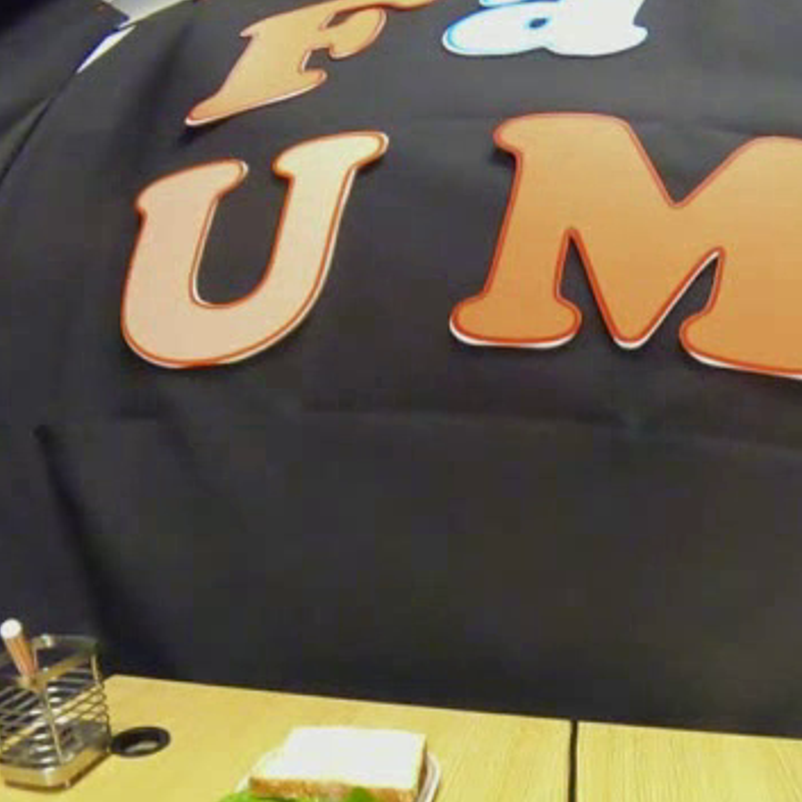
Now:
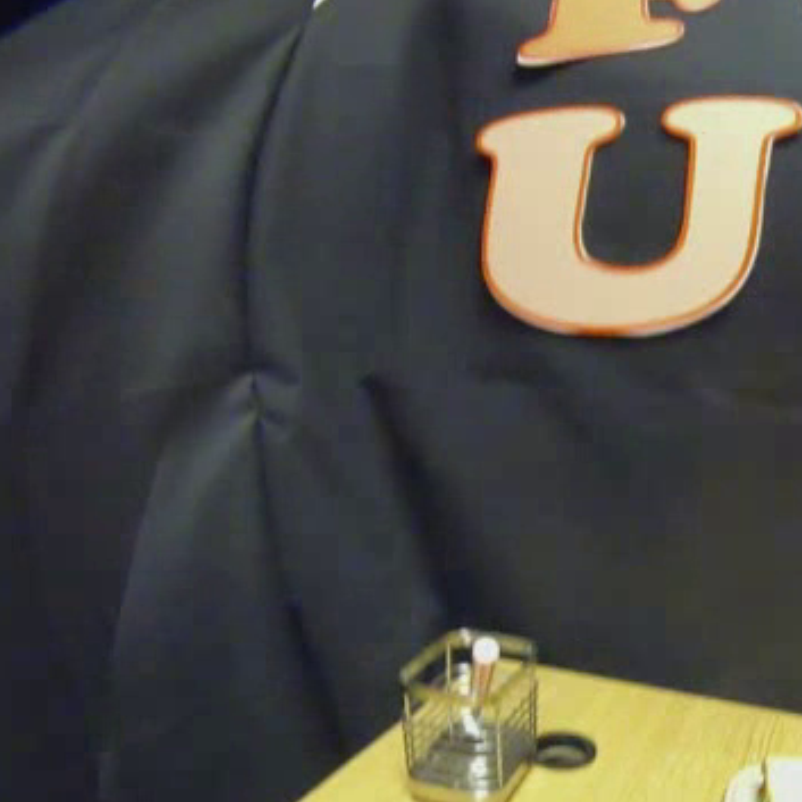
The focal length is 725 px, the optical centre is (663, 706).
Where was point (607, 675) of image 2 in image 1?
[222, 682]
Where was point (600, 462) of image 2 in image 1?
[199, 480]
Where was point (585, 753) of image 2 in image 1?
[159, 742]
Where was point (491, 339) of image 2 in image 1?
[128, 380]
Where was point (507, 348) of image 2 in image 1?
[139, 387]
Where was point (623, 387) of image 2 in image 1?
[224, 411]
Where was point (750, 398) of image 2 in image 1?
[313, 406]
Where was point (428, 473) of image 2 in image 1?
[78, 506]
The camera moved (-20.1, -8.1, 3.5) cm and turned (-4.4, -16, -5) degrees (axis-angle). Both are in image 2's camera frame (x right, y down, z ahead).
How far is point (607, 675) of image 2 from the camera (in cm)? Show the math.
Same point in image 1: (222, 682)
Lens distortion: too large to triangulate
Estimated depth ~ 71.4 cm
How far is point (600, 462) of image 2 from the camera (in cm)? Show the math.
Same point in image 1: (199, 480)
Lens distortion: too large to triangulate
Estimated depth ~ 61.9 cm
